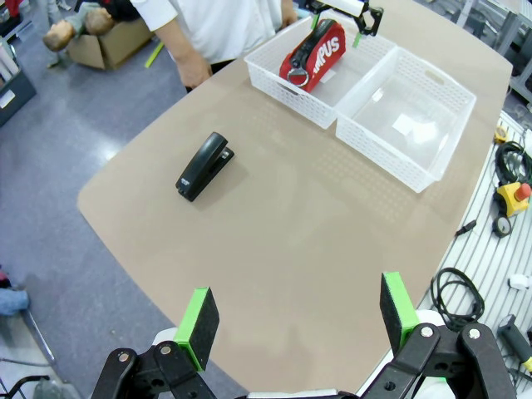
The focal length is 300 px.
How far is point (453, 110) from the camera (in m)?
0.59
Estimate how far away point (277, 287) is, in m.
0.45
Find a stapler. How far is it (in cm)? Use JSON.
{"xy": [204, 165], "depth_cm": 48.1}
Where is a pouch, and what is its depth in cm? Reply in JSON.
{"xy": [315, 51], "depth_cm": 54.1}
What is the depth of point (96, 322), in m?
1.25
